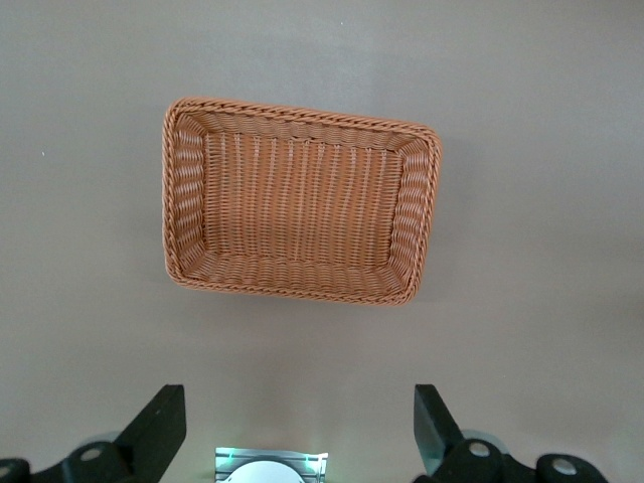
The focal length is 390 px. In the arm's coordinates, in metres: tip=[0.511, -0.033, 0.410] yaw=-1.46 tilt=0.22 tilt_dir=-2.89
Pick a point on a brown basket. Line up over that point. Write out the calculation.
Brown basket: pixel (292, 201)
Spot straight below the gripper: (307, 203)
Offset right in the picture ≈ -0.022 m
Offset up in the picture ≈ 0.003 m
Picture right, in the arm's axes = (cos(yaw), sin(yaw)) = (cos(-1.46), sin(-1.46)) = (0.111, -0.994)
Picture up, in the arm's axes = (-sin(yaw), cos(yaw)) = (0.994, 0.111)
Move = offset right · picture right + offset up · picture up = -0.022 · (0.111, -0.994) + 0.003 · (0.994, 0.111) = (0.001, 0.022) m
Goal = tip + move = (0.511, -0.033) + (0.001, 0.022) = (0.512, -0.011) m
Distance to move = √(0.001² + 0.022²) = 0.022 m
Lined up before moving (within 0.02 m)? 0.022 ≥ 0.02, so no
